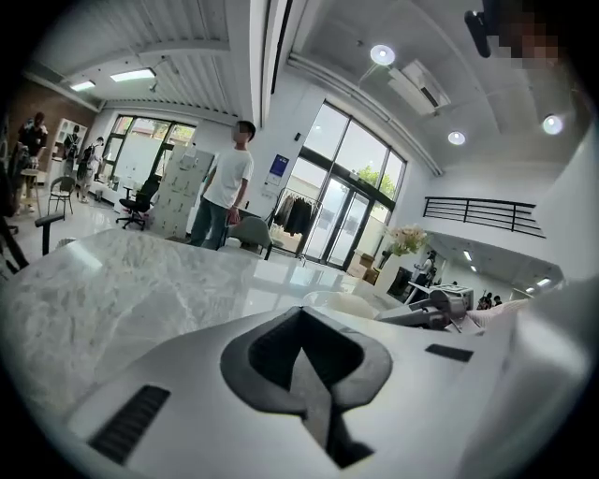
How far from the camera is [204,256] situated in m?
0.369

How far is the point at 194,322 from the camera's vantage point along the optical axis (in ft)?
0.544

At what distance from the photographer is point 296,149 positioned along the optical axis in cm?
293.3

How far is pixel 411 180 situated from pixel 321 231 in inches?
143.59

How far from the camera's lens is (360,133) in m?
3.434

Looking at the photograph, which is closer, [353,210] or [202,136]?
[202,136]

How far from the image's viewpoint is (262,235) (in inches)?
59.80

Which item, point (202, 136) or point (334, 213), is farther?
point (334, 213)

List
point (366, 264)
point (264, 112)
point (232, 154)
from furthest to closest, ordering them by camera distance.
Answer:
point (366, 264) → point (264, 112) → point (232, 154)

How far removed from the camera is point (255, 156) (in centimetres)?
273.2

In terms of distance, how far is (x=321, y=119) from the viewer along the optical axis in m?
3.061

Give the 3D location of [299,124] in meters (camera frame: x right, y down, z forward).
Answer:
(0.016, -2.720, 2.818)

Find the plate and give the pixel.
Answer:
(324, 299)

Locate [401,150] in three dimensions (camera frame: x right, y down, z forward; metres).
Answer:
(3.351, -2.927, 3.574)

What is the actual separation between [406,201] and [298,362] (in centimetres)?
538.1

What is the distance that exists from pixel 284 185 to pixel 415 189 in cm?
444.3

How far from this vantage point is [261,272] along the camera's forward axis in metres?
0.435

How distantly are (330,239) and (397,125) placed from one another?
4011 millimetres
